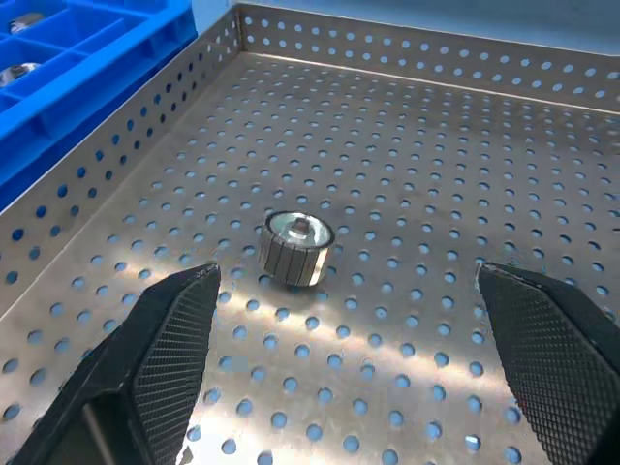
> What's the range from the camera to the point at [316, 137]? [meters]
0.305m
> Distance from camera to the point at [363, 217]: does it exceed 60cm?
no
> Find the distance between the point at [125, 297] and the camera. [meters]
0.211m
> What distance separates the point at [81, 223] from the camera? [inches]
9.2in
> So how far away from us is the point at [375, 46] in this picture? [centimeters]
34.3cm
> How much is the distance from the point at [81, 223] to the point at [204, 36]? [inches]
7.3in
